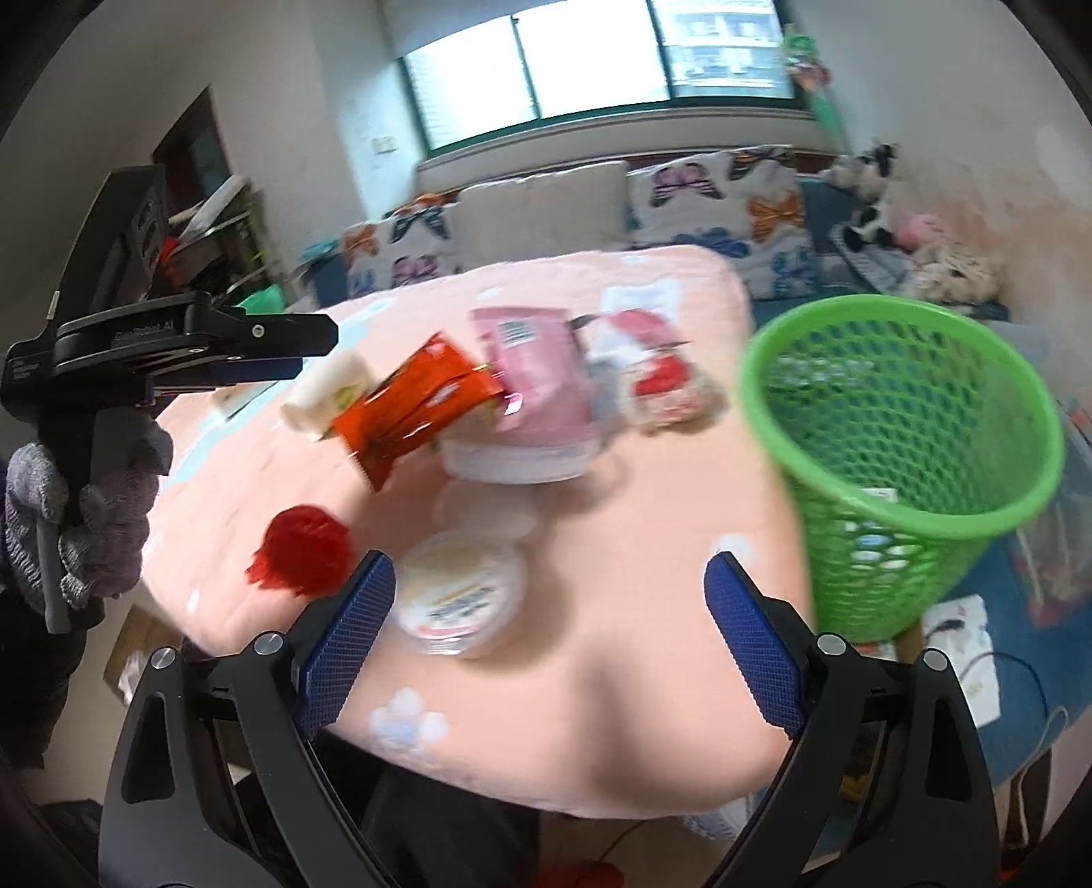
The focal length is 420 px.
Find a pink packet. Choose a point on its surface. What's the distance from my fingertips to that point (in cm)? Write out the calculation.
Where the fingertips would meet: pixel (553, 557), depth ~ 12.9 cm
Pink packet: pixel (532, 352), depth ~ 27.0 cm
Forward = object depth - fingertip depth = 27.0 - 12.9 = 14.1 cm
Right of the fingertips ~ -1.2 cm
Down from the fingertips ~ -9.4 cm
Straight-line distance = sqrt(forward**2 + right**2 + down**2) = sqrt(14.1**2 + (-1.2)**2 + (-9.4)**2) = 17.0 cm
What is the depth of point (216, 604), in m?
0.229
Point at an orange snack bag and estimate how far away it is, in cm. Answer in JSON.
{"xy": [437, 386], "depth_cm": 26.4}
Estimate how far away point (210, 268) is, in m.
1.363
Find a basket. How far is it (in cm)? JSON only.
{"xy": [862, 451], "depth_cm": 37.1}
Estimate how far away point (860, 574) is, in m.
0.216
